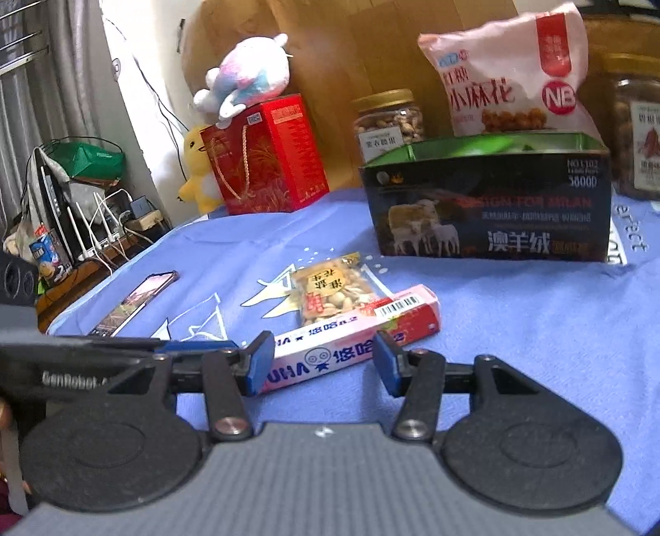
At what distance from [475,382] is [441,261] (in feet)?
0.561

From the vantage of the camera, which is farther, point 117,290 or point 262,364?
point 117,290

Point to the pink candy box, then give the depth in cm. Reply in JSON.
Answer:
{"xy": [351, 330], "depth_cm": 16.6}

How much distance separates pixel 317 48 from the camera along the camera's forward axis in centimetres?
45.7

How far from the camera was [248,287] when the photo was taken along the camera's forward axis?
0.990 feet

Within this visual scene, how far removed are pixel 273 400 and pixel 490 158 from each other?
8.31 inches

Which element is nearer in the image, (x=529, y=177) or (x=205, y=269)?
(x=529, y=177)

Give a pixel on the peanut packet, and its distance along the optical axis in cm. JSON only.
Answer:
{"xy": [334, 289], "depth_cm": 21.7}

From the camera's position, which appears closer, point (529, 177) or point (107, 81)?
point (529, 177)

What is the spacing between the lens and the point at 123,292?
1.348ft

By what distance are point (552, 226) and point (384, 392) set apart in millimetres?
163

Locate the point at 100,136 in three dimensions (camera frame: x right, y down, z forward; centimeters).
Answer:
(-81.4, -46.5, 83.8)

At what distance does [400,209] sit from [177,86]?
83.2 centimetres

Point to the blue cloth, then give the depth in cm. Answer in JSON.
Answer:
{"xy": [536, 330], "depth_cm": 13.8}

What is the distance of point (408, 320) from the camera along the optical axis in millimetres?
166

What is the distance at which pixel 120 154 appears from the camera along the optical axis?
2.618 feet

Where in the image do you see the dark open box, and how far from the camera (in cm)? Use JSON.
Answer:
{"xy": [495, 206], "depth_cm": 19.3}

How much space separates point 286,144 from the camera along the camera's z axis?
487 millimetres

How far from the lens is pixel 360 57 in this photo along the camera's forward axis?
0.427 meters

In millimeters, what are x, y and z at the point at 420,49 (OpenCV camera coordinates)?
(145, -311, 350)

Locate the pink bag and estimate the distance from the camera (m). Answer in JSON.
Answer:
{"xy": [512, 74], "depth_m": 0.259}

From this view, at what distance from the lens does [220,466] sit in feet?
0.133
